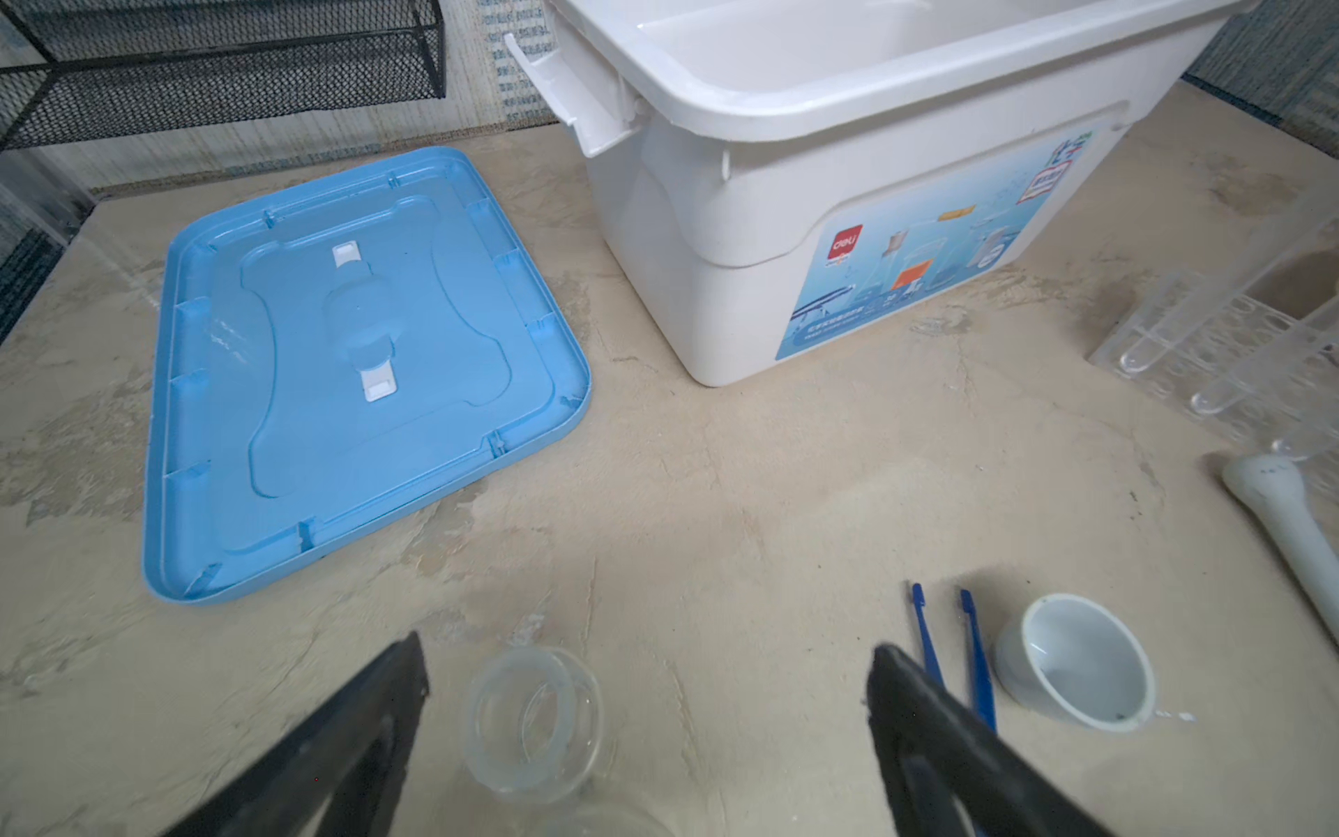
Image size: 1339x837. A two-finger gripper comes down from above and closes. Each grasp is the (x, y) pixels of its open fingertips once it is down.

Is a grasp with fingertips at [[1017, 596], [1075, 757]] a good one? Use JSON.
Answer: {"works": true}

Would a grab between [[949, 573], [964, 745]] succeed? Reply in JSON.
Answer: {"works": false, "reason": "slips"}

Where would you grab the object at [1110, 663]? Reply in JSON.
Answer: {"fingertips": [[993, 587], [1095, 770]]}

